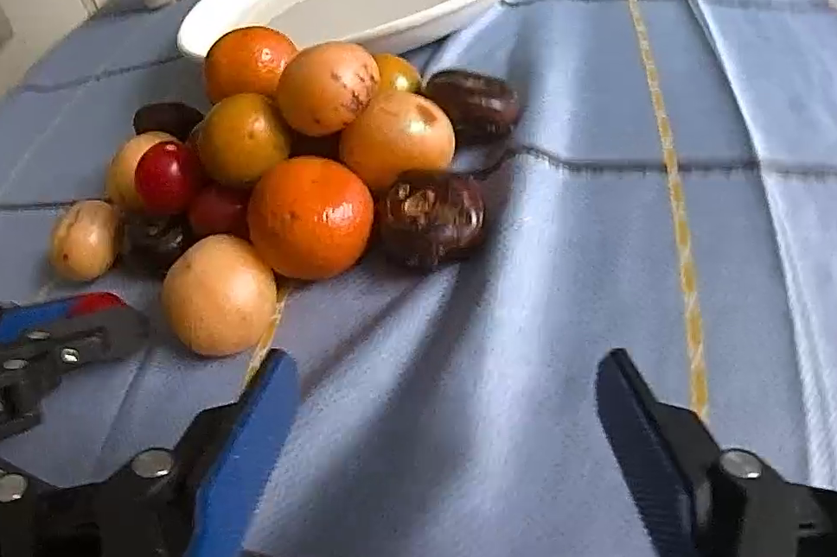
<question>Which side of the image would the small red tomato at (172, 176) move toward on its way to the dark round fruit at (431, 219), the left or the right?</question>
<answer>right</answer>
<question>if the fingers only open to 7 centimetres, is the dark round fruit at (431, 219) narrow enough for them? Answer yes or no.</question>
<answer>yes</answer>
